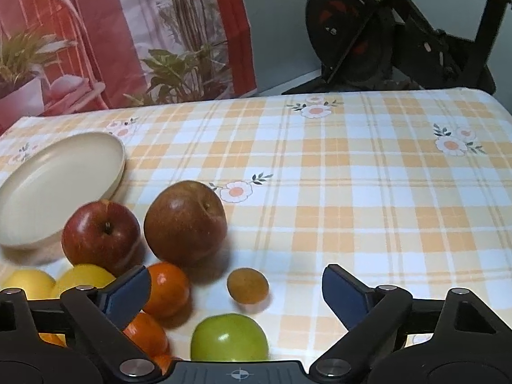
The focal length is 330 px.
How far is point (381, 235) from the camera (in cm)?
24.9
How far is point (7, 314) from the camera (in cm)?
7.2
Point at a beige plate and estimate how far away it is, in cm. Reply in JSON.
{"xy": [59, 188], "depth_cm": 37.6}
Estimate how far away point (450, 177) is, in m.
0.277
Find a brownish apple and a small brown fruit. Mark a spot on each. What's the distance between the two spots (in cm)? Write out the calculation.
Brownish apple: pixel (186, 221), depth: about 23.1 cm
Small brown fruit: pixel (248, 284), depth: about 21.7 cm
Gap in the image plane: about 5.9 cm
Depth gap = 23.1 - 21.7 = 1.4 cm
Straight-line distance = sqrt(gap in the image plane^2 + depth gap^2) = sqrt(5.9^2 + 1.4^2) = 6.1 cm
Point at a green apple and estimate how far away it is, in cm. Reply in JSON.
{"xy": [229, 338], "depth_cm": 17.0}
